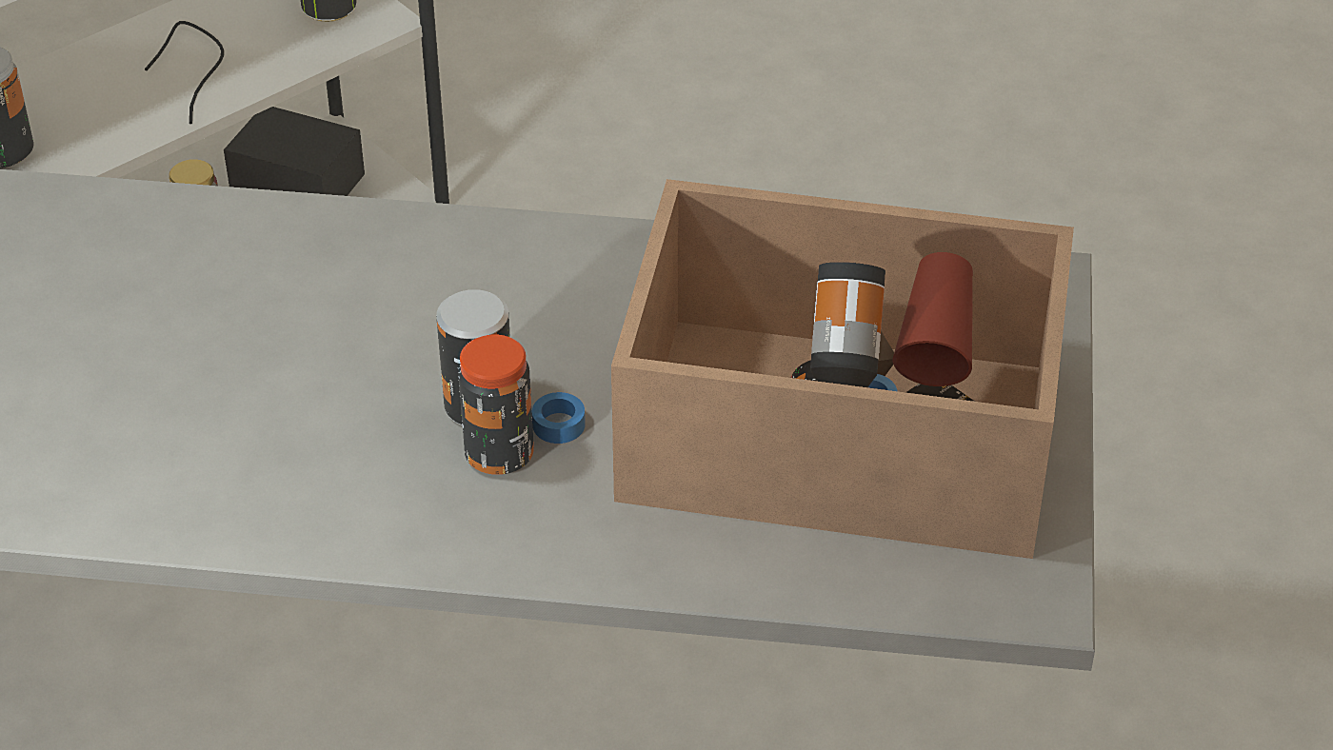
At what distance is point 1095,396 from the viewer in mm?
3210

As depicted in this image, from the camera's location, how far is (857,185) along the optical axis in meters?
3.528

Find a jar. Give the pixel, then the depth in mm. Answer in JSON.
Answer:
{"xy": [496, 404], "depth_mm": 2181}

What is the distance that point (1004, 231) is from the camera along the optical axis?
2.244 meters

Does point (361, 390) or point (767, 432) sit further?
point (361, 390)

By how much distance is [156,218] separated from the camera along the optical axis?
2517 mm

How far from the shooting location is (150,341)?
2.382 meters

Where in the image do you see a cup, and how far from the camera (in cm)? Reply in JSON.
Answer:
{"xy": [938, 323], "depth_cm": 217.9}

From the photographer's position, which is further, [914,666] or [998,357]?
[914,666]

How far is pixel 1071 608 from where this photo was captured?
2132mm

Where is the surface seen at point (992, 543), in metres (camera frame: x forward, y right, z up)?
(2.171, 0.290, -0.150)

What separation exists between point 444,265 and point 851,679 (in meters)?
0.757

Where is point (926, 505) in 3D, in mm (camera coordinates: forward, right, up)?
(2154, 229, -115)

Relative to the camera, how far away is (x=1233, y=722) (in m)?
2.817

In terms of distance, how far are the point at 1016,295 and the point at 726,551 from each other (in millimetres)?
377

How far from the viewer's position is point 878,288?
2.162 meters

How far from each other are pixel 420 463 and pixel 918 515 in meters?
0.463

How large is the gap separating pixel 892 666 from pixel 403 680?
0.575m

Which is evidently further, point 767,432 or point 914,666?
point 914,666
